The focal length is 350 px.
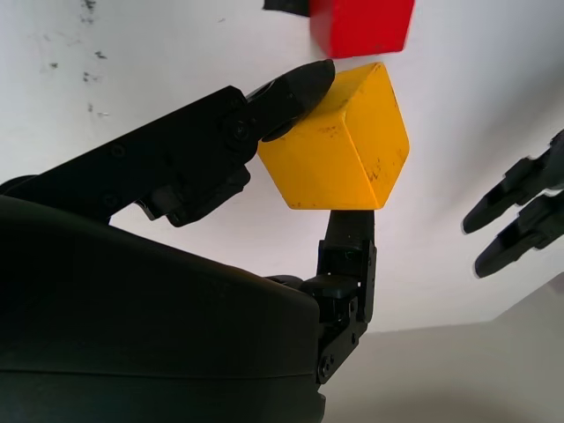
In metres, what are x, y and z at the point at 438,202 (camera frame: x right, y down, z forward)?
(0.186, -0.013, 0.431)

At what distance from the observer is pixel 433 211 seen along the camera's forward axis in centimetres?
44.3

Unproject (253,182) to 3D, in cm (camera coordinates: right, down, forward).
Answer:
(-3.6, -3.0, 34.6)

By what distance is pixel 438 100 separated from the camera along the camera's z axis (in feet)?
1.019

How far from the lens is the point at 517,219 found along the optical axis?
277 mm

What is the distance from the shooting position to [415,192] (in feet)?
1.332

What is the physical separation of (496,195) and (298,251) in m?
0.236

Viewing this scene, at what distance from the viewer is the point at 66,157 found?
0.922ft

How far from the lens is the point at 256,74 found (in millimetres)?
260

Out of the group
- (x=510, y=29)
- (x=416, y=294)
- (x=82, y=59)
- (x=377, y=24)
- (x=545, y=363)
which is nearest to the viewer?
(x=377, y=24)

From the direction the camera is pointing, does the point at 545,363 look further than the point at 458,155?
Yes

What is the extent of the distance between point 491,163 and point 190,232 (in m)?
0.347

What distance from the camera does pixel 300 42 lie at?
0.813ft

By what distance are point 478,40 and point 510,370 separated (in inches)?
34.42

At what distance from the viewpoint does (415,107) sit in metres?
0.311

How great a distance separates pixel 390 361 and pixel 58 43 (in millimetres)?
786

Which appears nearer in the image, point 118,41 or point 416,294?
point 118,41

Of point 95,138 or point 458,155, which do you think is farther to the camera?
point 458,155

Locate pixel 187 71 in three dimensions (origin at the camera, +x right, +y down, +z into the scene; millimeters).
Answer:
(-74, -101, 248)

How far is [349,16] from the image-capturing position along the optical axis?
19.4 centimetres

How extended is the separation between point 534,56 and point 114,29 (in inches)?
13.00

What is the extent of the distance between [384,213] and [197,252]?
23.2 cm

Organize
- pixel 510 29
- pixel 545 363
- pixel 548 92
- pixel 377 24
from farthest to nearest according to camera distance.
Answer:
pixel 545 363
pixel 548 92
pixel 510 29
pixel 377 24
